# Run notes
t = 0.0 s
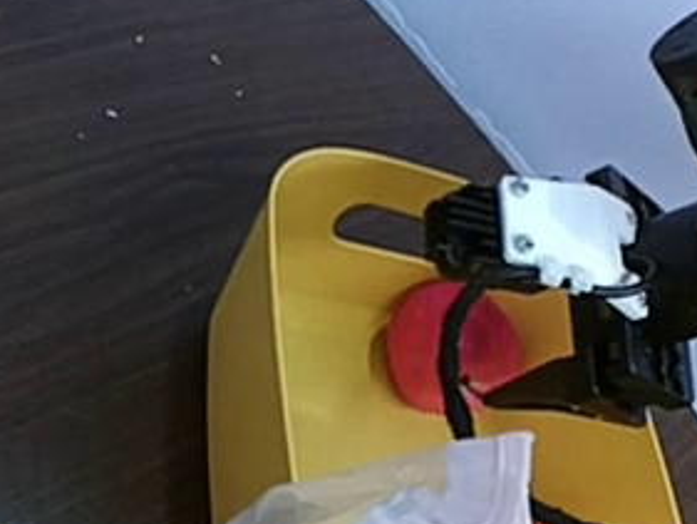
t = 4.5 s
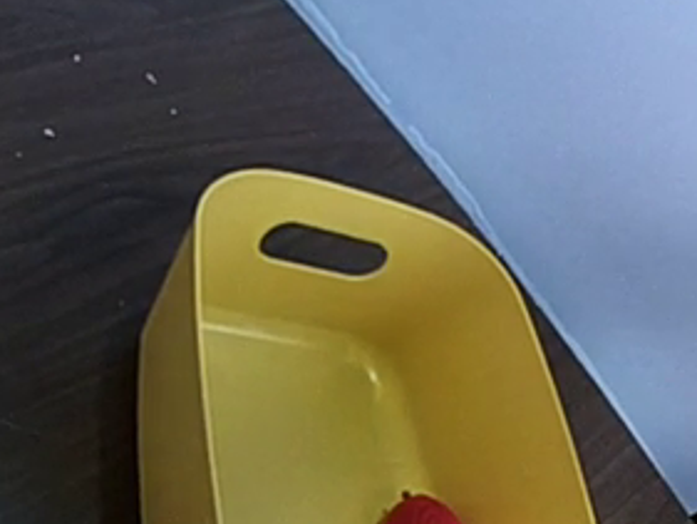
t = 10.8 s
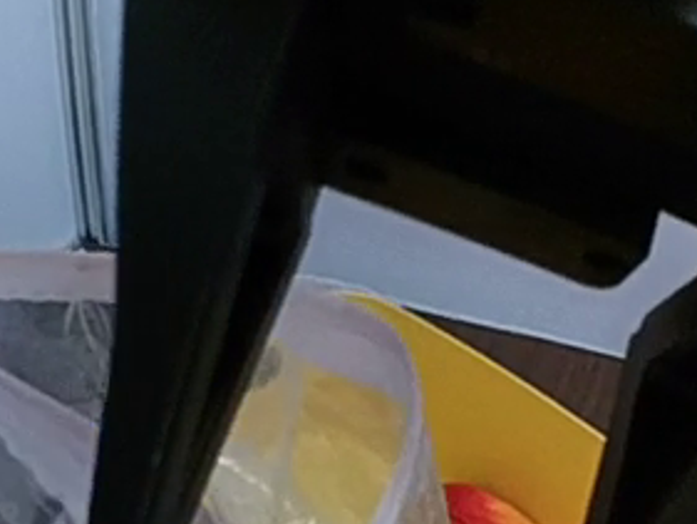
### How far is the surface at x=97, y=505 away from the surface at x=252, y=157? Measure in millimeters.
That's roughly 39 mm.

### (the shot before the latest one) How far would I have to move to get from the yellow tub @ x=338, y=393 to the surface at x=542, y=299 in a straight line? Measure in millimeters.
~312 mm

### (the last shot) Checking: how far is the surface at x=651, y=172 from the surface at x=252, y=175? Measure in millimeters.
Around 61 mm, point to point.

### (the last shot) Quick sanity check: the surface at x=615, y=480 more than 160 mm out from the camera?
no

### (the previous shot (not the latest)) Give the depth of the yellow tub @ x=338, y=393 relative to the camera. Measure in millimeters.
517 mm, roughly.

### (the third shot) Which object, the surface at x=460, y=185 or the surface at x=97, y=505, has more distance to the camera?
I think the surface at x=460, y=185.

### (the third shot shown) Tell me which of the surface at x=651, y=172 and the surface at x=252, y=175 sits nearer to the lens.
The surface at x=252, y=175 is closer to the camera.

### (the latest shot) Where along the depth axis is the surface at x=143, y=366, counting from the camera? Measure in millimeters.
Approximately 79 mm.

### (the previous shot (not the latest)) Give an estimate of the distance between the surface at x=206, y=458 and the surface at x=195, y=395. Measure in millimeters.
They're about 32 mm apart.

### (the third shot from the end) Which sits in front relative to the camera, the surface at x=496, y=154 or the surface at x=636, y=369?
The surface at x=636, y=369, it seems.

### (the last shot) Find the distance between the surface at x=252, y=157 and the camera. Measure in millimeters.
Approximately 77 mm.

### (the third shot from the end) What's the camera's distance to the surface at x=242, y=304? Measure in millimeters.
Around 362 mm.

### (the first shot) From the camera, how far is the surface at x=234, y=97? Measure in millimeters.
Estimated at 585 mm.

